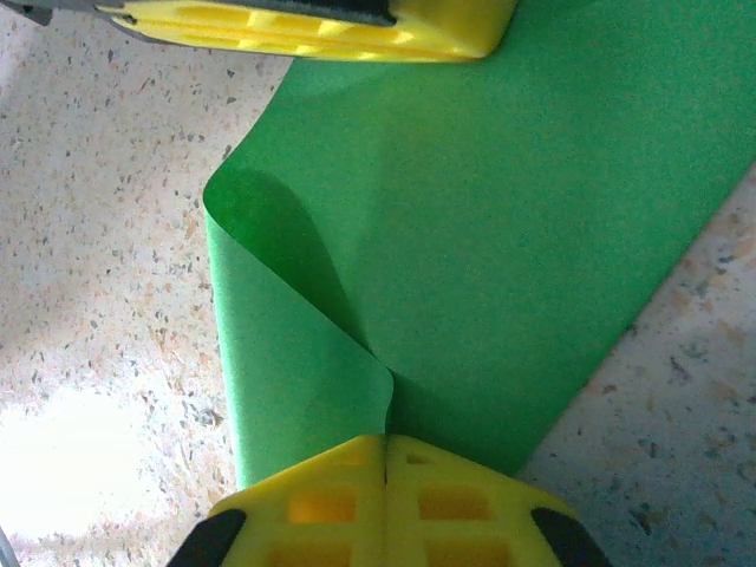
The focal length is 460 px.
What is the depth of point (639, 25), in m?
0.075
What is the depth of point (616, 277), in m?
0.077
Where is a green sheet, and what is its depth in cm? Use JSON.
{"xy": [461, 229], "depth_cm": 8.9}
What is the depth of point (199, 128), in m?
0.133
